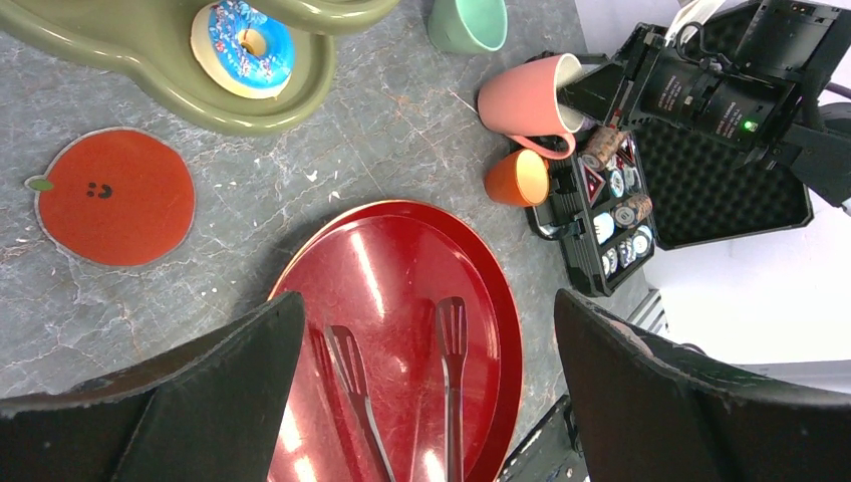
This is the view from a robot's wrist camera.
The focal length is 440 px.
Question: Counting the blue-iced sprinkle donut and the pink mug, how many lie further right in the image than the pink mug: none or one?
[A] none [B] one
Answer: [A] none

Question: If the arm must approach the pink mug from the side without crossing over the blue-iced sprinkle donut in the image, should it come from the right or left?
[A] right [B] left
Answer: [A] right

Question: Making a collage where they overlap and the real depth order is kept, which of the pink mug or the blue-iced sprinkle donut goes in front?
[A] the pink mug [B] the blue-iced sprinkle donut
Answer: [B] the blue-iced sprinkle donut

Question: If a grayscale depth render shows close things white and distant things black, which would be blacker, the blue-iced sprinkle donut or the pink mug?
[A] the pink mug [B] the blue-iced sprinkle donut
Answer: [A] the pink mug

